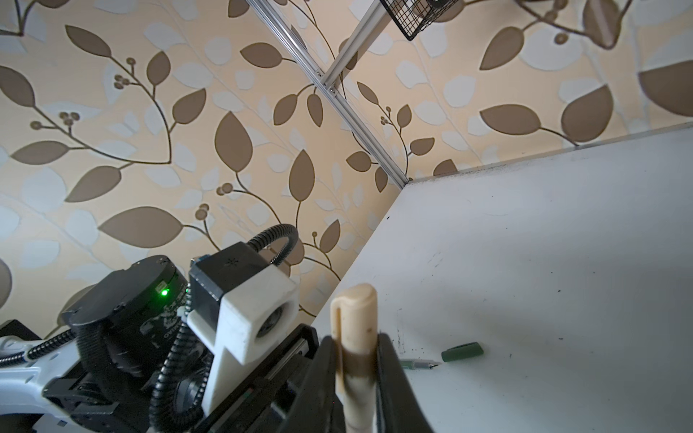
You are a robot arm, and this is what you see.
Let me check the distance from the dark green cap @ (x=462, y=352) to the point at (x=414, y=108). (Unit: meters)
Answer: Roughly 0.540 meters.
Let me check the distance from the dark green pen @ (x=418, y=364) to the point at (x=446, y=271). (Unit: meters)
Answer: Roughly 0.165 meters.
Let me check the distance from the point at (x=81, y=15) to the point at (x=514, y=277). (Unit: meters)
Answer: Roughly 1.006 meters.
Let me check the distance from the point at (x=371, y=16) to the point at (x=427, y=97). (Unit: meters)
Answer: Roughly 0.211 meters.
